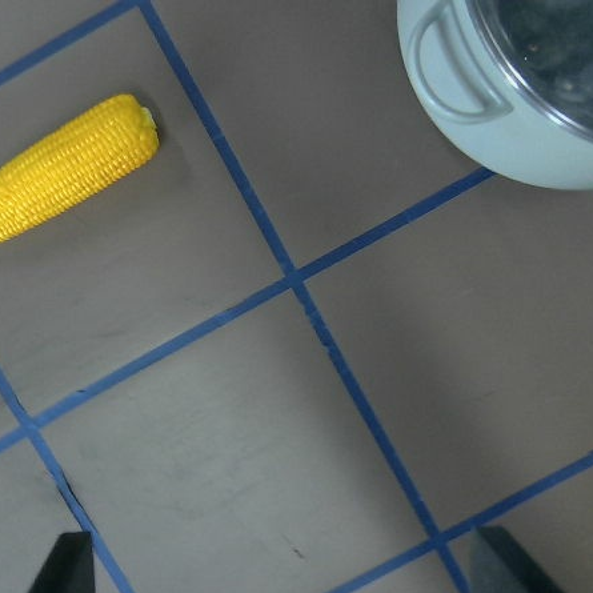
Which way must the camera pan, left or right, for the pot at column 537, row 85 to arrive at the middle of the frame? right
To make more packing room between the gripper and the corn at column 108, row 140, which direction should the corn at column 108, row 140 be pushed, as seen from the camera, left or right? left
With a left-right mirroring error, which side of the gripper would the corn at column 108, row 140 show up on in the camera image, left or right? right
